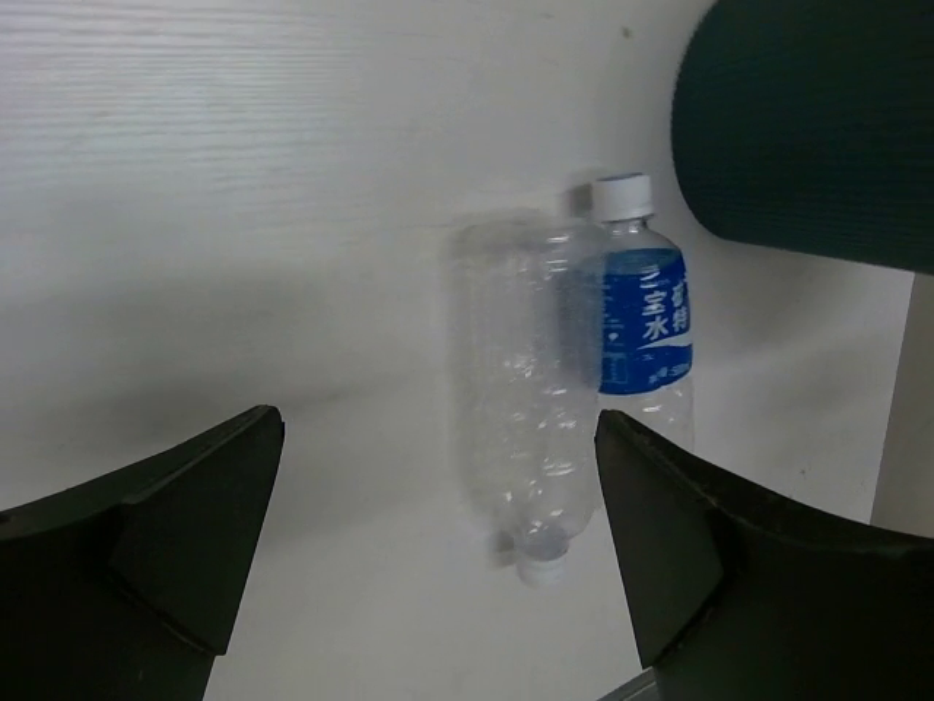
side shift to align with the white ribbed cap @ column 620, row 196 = right: 3 inches
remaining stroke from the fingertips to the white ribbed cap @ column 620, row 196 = 7 inches
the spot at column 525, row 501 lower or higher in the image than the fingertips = lower
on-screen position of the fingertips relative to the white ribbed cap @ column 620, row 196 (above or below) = below
